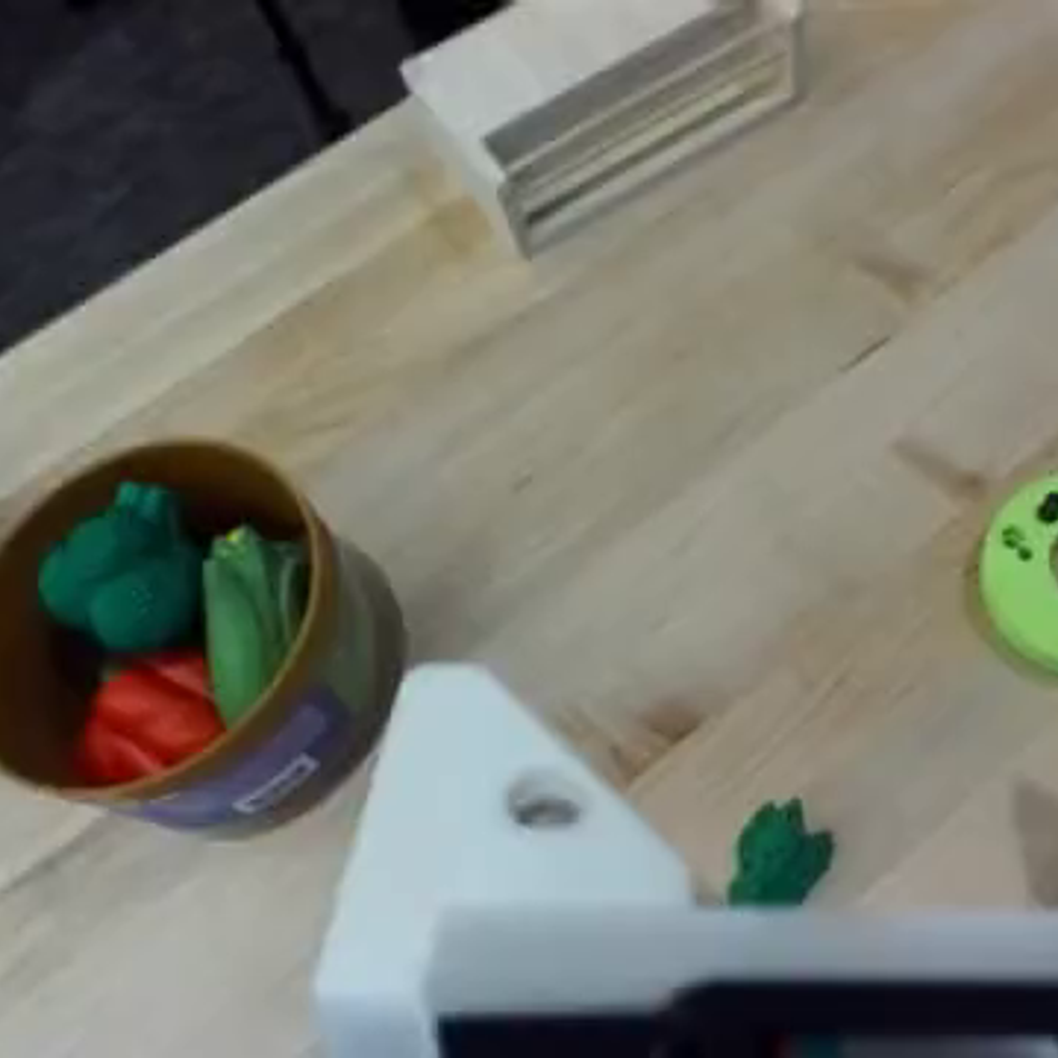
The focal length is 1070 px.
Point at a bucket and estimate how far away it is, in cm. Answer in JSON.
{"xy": [268, 768], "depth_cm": 39.3}
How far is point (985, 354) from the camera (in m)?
0.506
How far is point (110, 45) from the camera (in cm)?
210.3
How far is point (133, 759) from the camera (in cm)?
40.4
